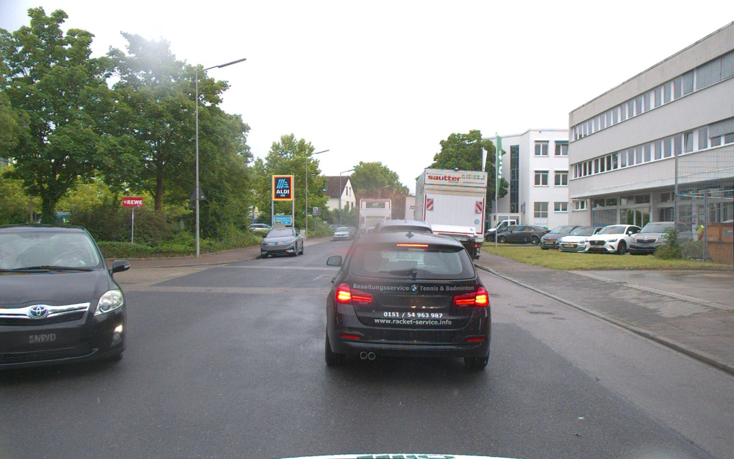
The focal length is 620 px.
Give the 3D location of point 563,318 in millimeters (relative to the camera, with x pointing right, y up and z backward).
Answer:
(3370, -1562, -10914)

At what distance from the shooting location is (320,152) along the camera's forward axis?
63608 millimetres

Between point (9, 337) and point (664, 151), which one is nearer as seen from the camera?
point (9, 337)

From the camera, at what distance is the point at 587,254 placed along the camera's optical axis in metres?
27.4

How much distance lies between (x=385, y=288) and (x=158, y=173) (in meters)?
27.3

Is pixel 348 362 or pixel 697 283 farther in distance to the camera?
pixel 697 283

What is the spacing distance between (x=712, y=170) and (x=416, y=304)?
110ft

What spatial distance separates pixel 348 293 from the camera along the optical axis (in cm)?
613

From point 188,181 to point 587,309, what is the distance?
92.6 feet

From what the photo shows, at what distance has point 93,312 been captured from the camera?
640 cm

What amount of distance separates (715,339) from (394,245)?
580cm

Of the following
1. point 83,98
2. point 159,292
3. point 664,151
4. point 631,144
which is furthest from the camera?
point 631,144

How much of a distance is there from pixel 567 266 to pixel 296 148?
55.5 meters

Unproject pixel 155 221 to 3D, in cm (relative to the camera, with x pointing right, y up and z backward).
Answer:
(-998, 17, -2836)

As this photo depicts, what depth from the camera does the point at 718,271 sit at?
19.5 meters

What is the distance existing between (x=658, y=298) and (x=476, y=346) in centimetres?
901

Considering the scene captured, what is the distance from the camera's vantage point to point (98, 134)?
2966 centimetres

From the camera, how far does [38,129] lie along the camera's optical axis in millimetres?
26687

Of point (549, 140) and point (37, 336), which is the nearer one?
point (37, 336)

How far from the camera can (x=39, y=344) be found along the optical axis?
20.2 ft

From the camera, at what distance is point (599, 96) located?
55135 millimetres

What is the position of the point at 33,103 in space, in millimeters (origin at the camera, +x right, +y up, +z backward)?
(-13739, 4737, -24989)

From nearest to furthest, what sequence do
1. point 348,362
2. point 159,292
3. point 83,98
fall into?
point 348,362
point 159,292
point 83,98
